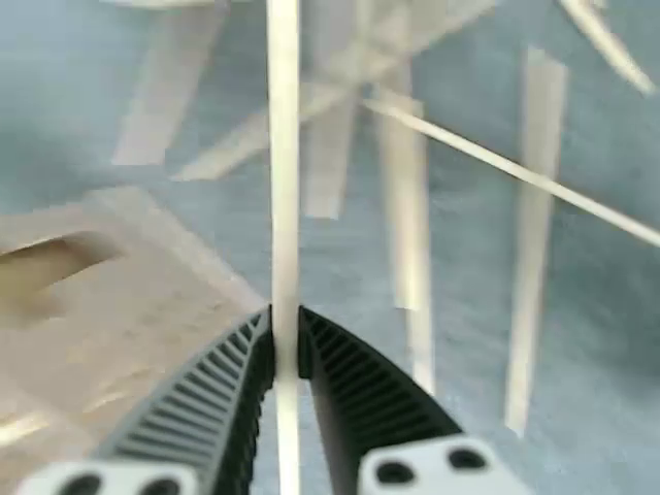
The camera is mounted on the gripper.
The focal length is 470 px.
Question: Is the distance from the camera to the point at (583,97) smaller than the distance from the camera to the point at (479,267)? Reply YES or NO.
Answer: YES.

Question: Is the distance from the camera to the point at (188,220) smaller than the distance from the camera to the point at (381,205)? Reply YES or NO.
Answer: NO.

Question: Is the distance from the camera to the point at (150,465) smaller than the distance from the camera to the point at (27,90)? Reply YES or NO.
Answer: YES.

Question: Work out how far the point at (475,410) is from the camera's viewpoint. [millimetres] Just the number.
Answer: 258

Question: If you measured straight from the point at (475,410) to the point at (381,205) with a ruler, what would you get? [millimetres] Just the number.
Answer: 125

